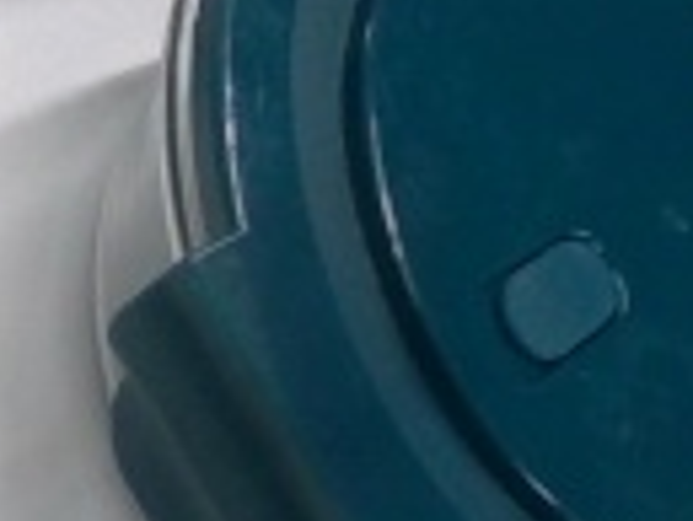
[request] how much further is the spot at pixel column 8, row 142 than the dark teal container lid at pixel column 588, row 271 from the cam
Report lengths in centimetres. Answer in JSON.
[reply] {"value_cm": 3.7}
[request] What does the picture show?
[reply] A close-up of part of a dark teal lid with a side clip, against a pale grey and white background.
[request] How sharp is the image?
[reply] Soft and somewhat blurry.
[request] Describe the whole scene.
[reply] A glossy dark teal lid with a curved rim fills most of the view, with a small rounded tab on its top at the right. A flap or clip folds down over its edge at the lower left. The background on the left is plain pale grey and white.
